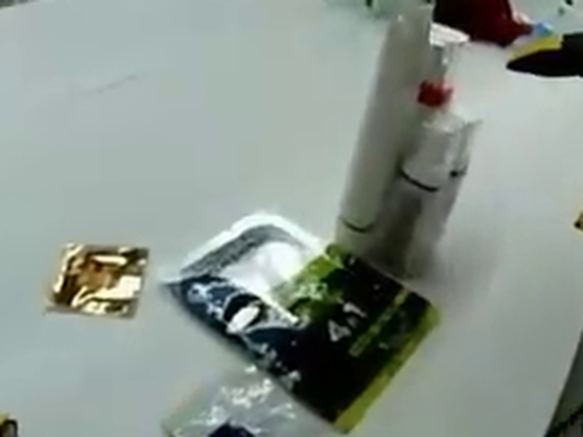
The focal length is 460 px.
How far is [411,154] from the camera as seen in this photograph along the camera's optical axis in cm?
28.5

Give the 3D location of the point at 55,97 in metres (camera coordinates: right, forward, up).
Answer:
(-0.287, 0.497, 0.146)

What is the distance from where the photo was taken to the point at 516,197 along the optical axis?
17.76 inches

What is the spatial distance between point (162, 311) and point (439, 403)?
0.182 m

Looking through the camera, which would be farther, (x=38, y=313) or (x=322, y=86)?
(x=322, y=86)

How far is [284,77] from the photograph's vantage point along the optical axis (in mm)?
613

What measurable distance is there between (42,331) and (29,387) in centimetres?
4.2

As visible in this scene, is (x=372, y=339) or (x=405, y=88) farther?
(x=372, y=339)

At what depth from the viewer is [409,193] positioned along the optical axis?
29.4cm

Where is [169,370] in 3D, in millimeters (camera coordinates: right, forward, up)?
(-71, 251, -87)

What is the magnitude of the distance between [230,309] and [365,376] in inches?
3.71

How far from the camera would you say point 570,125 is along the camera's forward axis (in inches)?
26.45

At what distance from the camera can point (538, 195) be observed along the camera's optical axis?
1.515 ft

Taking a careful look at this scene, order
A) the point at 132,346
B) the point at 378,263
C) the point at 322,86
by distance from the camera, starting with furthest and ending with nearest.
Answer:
the point at 322,86, the point at 378,263, the point at 132,346

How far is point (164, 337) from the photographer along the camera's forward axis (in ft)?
0.882

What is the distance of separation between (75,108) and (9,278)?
26.7 centimetres

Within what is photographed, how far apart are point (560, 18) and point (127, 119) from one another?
1.480 metres

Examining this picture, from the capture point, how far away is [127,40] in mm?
681

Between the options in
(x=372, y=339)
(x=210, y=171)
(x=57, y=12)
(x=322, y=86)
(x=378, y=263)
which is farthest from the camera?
(x=57, y=12)

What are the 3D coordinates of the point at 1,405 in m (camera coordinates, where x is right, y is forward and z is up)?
(-0.165, 0.209, -0.106)

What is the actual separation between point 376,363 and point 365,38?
72.1 cm

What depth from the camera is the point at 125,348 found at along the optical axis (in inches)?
10.13

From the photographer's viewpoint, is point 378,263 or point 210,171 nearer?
point 378,263
